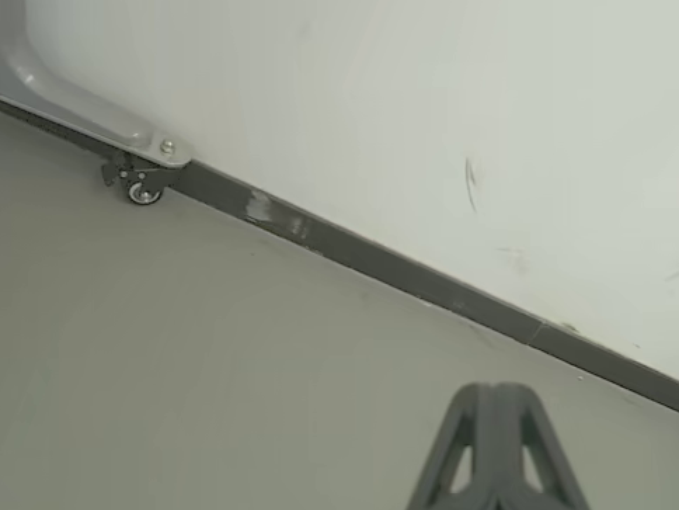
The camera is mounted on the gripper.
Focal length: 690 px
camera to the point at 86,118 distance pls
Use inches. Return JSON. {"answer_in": 33}
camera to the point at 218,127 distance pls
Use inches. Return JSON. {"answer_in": 34}
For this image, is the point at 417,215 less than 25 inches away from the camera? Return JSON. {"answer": false}
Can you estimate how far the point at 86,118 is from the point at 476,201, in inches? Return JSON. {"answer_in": 17}
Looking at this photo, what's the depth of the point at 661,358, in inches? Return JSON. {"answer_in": 33}
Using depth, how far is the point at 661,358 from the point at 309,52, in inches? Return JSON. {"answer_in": 22}
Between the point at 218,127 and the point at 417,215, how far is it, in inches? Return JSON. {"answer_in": 10}
